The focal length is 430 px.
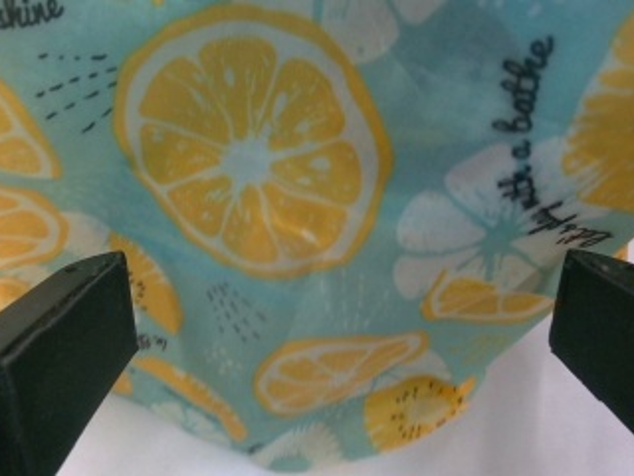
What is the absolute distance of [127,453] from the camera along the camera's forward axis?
0.651ft

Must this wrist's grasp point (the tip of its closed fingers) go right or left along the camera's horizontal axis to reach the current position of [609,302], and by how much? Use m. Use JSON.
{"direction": "right", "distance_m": 0.041}

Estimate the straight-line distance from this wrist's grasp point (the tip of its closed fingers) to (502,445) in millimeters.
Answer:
177

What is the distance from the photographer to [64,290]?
0.07 metres

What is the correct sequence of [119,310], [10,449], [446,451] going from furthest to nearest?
[446,451] > [119,310] > [10,449]

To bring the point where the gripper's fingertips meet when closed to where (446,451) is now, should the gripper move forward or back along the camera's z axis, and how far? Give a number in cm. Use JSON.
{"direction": "forward", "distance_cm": 10.7}

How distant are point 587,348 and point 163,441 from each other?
0.19 m

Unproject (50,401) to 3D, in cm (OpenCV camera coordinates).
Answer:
(-3.8, 2.3, 6.0)

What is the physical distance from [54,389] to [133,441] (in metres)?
0.17

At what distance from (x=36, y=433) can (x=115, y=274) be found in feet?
0.10

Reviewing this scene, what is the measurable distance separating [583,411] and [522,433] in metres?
0.04

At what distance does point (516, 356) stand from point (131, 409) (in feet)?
0.72

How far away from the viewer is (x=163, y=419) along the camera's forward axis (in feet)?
0.68

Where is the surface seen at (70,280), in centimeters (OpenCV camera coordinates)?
(-4.2, 0.7, 7.1)

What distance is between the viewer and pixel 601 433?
0.24m

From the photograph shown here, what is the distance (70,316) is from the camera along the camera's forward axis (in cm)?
6.5

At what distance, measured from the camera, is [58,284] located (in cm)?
7.0

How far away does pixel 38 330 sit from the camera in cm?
5.9

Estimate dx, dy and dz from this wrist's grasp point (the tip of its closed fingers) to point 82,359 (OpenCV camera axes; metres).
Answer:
(-0.043, 0.012, -0.047)

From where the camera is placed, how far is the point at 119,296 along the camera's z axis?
0.08m

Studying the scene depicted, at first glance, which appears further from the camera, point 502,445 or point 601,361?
point 502,445

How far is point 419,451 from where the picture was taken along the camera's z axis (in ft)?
0.71

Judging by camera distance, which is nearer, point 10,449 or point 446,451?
point 10,449

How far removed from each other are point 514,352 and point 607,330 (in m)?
0.21

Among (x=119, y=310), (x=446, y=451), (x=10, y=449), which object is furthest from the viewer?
(x=446, y=451)

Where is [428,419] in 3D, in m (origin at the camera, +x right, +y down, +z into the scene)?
(0.039, 0.064, 0.153)

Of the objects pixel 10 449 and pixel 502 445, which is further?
pixel 502 445
